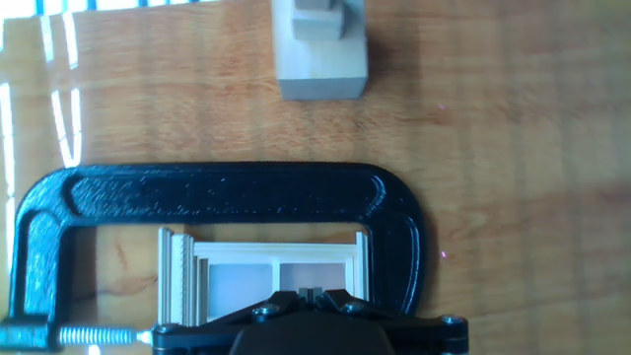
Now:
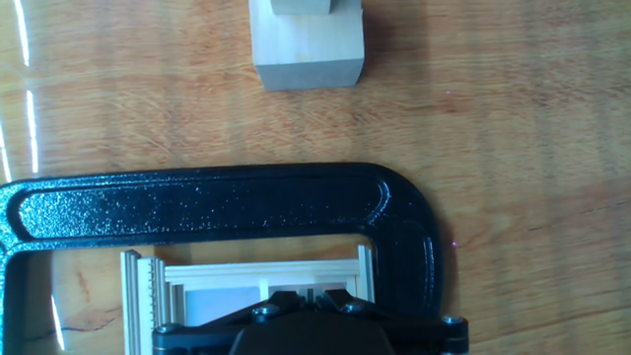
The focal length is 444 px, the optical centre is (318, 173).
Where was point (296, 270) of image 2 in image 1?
[302, 251]
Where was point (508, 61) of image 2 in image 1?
[488, 83]
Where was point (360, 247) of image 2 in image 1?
[358, 233]
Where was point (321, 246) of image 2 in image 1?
[325, 232]
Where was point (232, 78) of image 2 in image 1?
[254, 88]
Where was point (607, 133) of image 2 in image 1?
[571, 147]
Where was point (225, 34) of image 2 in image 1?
[250, 50]
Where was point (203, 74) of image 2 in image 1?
[230, 84]
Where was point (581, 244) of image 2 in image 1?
[545, 240]
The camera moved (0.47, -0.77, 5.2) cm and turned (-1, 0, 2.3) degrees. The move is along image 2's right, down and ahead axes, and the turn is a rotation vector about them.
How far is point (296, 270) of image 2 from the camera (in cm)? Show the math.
Match in image 1: (302, 251)
Lens distortion: small
Corrected for the turn = (302, 251) rotated by (1, 0, -2.3) degrees = (305, 244)
Shift in y = 244 - 270 = -26 px
Pixels from centre = 244 - 173 = 71 px
Depth = (focal length × move down - pixels from centre × move ahead) / shift = (444 × (-0.77) - 71 × 5.2) / (-26) = (-341.88 - 369.2) / (-26) = -711.08 / (-26) = 27.3 cm
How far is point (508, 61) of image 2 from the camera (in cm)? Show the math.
Match in image 1: (488, 83)
Lens distortion: small
Corrected for the turn = (488, 83) rotated by (1, 0, -2.3) degrees = (485, 68)
Shift in x = 485 - 508 = -23 px
Pixels from centre = 485 - 318 = 167 px
Depth = (focal length × move right - pixels from centre × move ahead) / shift = (444 × 0.47 - 167 × 5.2) / (-23) = (208.68 - 868.4) / (-23) = -659.72 / (-23) = 28.7 cm
